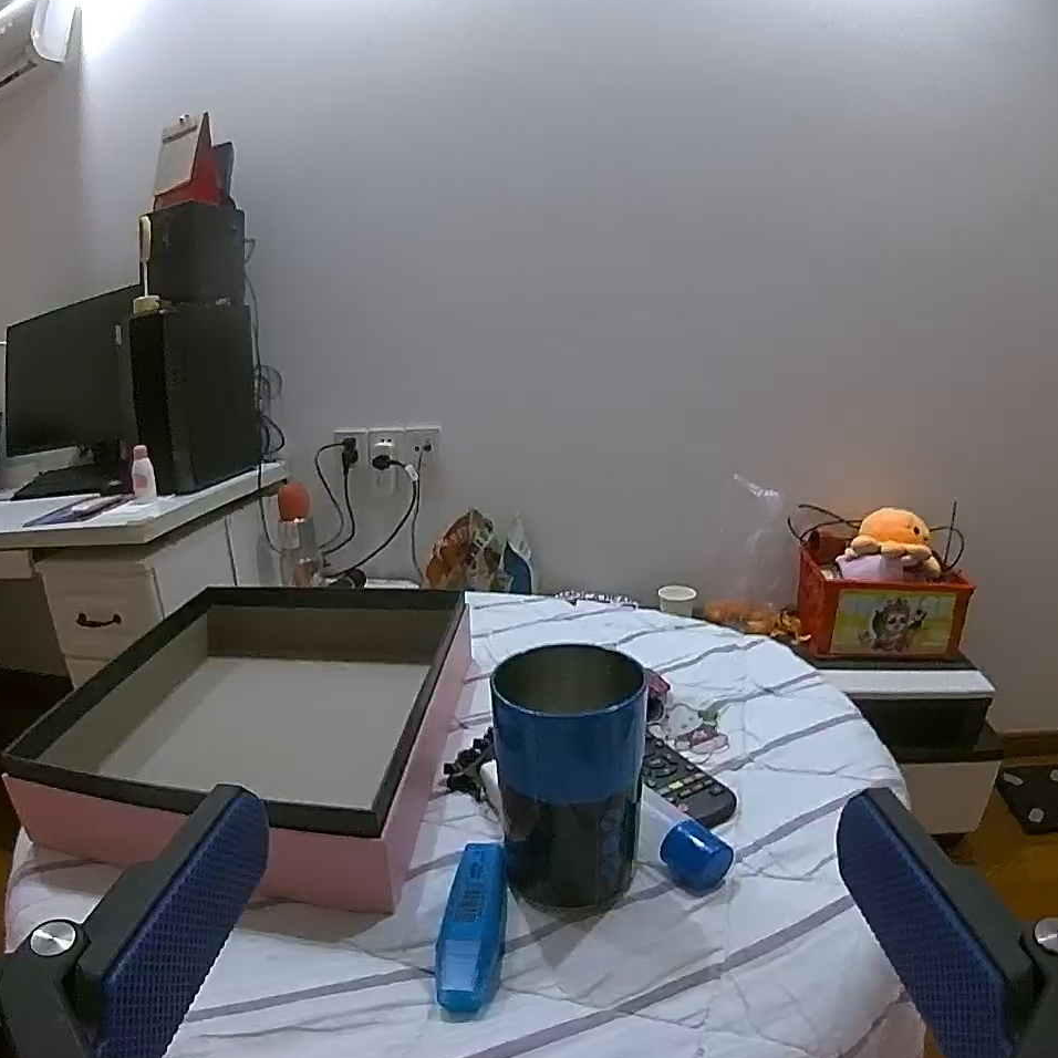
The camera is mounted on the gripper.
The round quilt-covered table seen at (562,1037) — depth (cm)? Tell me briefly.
Maybe 22.0 cm.
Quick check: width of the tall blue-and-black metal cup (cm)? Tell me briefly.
Approximately 6.0 cm.
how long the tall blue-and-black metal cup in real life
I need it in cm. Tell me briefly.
It measures roughly 12.5 cm.
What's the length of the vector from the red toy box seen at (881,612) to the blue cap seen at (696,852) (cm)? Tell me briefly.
They're about 104.8 cm apart.
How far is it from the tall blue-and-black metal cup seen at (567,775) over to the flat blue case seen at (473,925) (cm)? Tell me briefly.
8.0 cm
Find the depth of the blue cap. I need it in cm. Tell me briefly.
I'd say 30.2 cm.
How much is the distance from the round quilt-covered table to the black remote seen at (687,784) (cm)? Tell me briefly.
Straight line: 17.7 cm.
